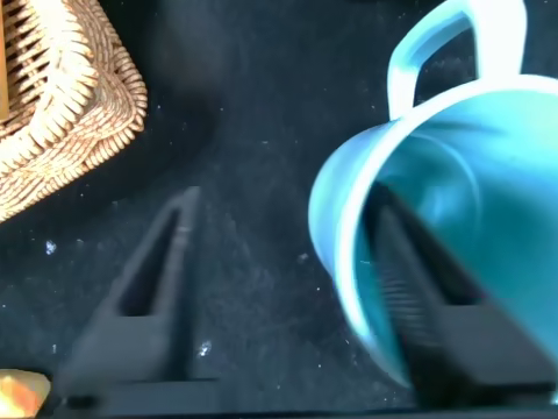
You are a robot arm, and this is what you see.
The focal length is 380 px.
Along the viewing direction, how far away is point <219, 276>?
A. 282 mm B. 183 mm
B. 183 mm

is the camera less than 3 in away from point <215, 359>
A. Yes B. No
B. No

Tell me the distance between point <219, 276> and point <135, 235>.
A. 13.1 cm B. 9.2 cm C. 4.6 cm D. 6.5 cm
C. 4.6 cm

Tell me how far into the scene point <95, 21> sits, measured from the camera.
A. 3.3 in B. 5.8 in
B. 5.8 in

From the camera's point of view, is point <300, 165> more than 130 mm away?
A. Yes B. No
A. Yes

